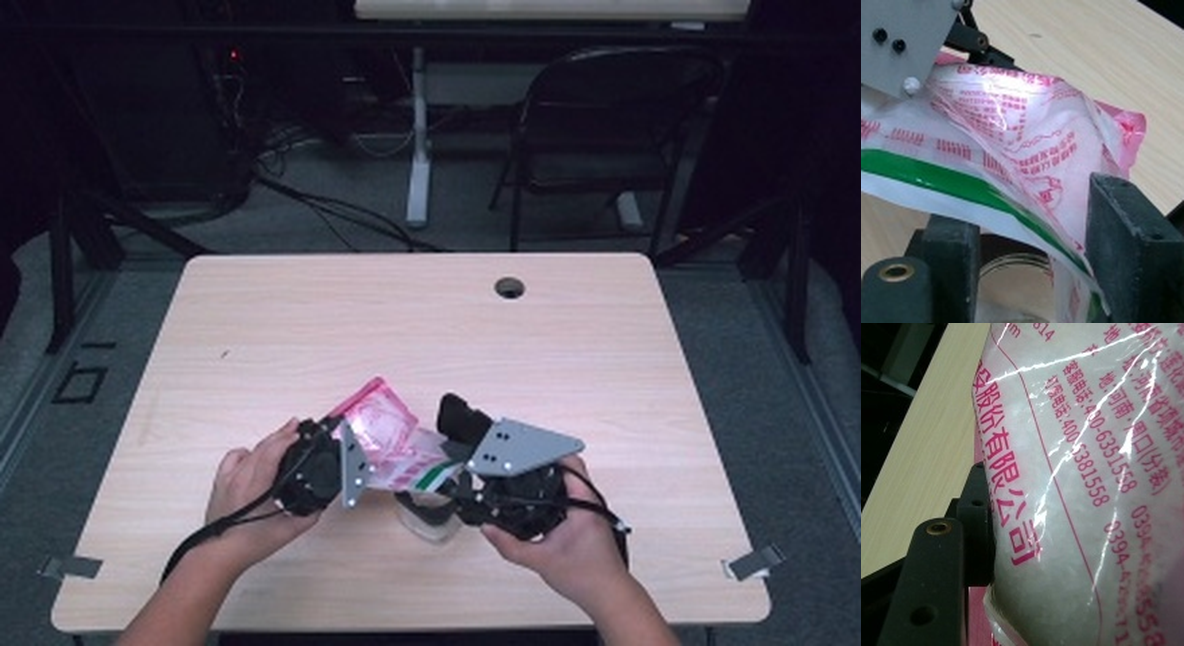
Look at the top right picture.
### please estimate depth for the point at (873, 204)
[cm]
30.7

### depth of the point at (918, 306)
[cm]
6.1

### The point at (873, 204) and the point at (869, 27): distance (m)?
0.207

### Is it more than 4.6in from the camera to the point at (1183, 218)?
yes

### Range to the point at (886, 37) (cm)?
13.1

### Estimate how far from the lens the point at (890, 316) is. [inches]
2.3

